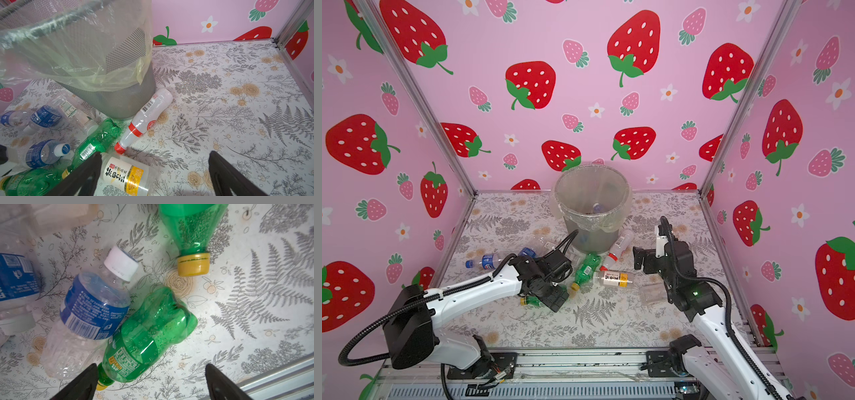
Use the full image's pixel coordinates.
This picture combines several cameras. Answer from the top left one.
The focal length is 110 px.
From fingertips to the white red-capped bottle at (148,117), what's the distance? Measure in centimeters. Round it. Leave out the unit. 20
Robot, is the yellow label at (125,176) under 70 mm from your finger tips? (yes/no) no
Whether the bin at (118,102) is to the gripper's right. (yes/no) no
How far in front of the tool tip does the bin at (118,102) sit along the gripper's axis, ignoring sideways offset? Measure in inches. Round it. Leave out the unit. 7
